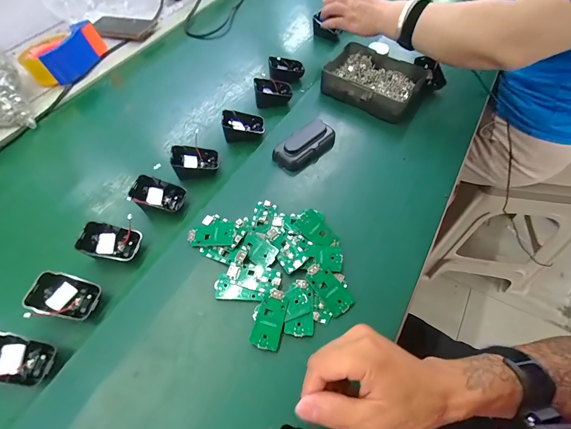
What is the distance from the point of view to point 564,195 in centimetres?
77.5

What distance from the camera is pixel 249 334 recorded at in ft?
1.14

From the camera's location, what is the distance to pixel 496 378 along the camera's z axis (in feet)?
0.86

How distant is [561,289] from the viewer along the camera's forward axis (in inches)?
43.54

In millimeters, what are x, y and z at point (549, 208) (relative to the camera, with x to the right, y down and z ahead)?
(679, -17, 803)

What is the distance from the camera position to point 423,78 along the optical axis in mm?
578

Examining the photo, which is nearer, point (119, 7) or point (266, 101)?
point (266, 101)

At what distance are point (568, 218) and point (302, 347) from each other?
34.71 inches

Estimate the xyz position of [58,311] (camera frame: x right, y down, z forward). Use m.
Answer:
(-0.254, 0.109, 0.349)

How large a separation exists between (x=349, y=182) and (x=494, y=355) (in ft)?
0.89

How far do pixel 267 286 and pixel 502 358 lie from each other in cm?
24.1

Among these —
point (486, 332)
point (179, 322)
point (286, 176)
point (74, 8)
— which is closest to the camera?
point (179, 322)

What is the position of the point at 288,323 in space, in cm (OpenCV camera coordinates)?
(0.3, 12.3, 35.2)

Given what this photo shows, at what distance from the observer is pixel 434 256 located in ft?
3.37

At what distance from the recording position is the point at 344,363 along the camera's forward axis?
233 mm

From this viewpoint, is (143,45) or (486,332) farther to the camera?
(486,332)

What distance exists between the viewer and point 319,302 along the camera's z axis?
1.209 feet

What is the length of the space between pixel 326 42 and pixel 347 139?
0.34 m

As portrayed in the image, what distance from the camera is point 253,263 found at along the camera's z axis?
39.1cm

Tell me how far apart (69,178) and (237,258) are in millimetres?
550

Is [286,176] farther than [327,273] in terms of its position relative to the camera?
Yes

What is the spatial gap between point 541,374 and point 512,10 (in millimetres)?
481

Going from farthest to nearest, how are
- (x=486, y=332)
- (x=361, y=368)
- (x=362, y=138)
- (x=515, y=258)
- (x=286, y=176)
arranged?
1. (x=515, y=258)
2. (x=486, y=332)
3. (x=362, y=138)
4. (x=286, y=176)
5. (x=361, y=368)
